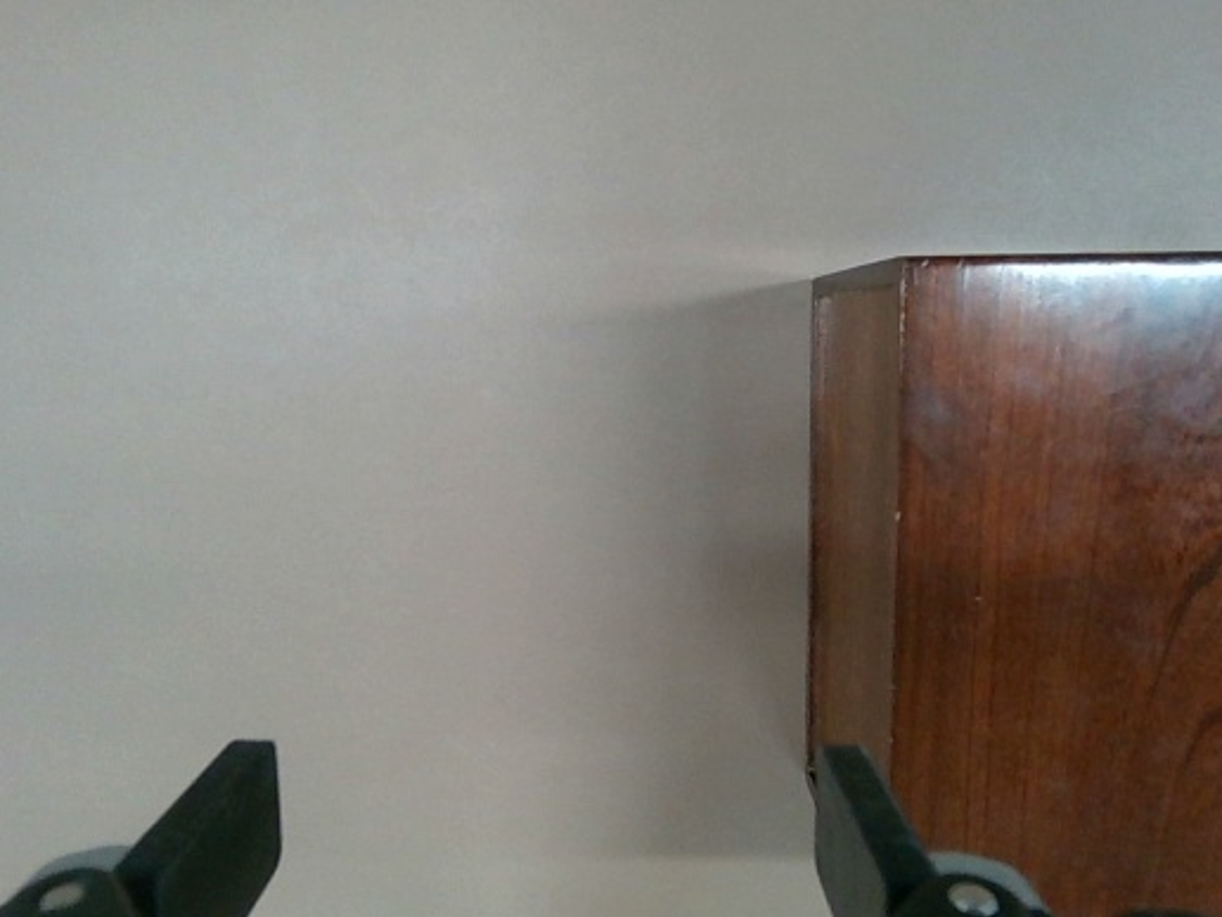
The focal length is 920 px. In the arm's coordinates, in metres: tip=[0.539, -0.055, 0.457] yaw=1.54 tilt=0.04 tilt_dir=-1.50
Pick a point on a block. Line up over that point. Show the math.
Block: pixel (1083, 460)
Going straight down, the gripper lands at: (620, 474)
Error right in the image ~ 0.209 m
Error up in the image ~ 0.028 m
Image right, in the arm's axes = (cos(yaw), sin(yaw)) = (cos(1.54), sin(1.54)) = (0.031, 1.000)
Image up, in the arm's axes = (-sin(yaw), cos(yaw)) = (-1.000, 0.031)
Move = error right * image right + error up * image up = 0.209 * (0.031, 1.000) + 0.028 * (-1.000, 0.031) = (-0.022, 0.210) m
Goal = tip + move = (0.539, -0.055) + (-0.022, 0.210) = (0.517, 0.155) m
Distance to move = sqrt((-0.022)**2 + 0.210**2) = 0.211 m
Lined up already (within 0.02 m)? 0.211 >= 0.02, so no
